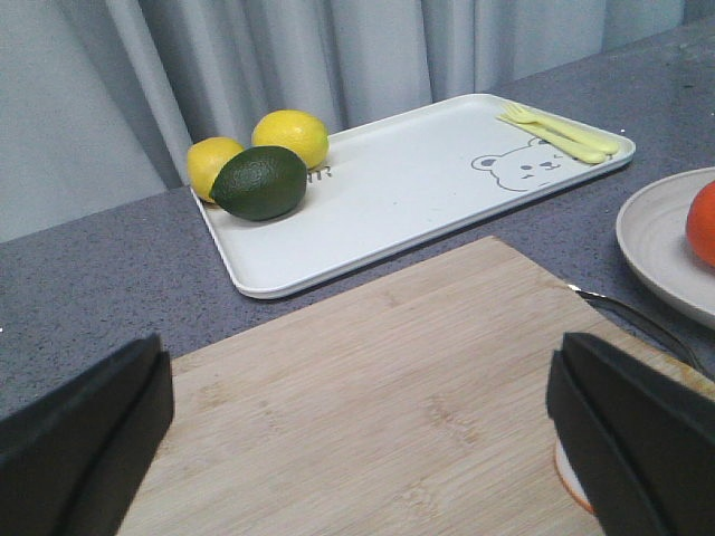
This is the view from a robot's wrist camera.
Given point column 629, row 189 and point column 334, row 386, the farther one from the lens is point column 629, row 189.
Of point column 302, row 360 and point column 598, row 159, the camera is farther from point column 598, row 159.
Looking at point column 610, row 513 and point column 226, row 309, the camera sits closer to point column 610, row 513.
Measured from the camera, point column 580, row 402 is 9.3 cm away.
In the real scene, point column 598, row 159 and point column 226, row 309 are separated by 34.6 cm, point to point.
A straight line from point column 302, row 360 to point column 334, row 386 would be 3.1 cm long.
